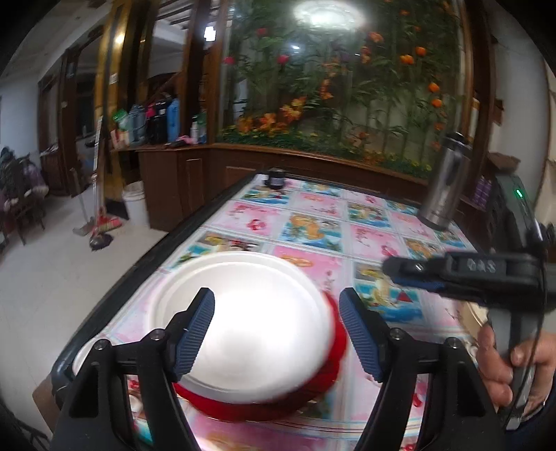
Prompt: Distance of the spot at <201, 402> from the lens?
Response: about 4.8in

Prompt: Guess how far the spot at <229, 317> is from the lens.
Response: about 7.4in

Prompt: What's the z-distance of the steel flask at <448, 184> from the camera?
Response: about 17.8in

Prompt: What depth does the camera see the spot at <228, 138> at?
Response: about 54.5in

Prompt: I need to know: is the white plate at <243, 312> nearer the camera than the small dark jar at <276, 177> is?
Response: yes

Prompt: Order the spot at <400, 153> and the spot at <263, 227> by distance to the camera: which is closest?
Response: the spot at <263, 227>

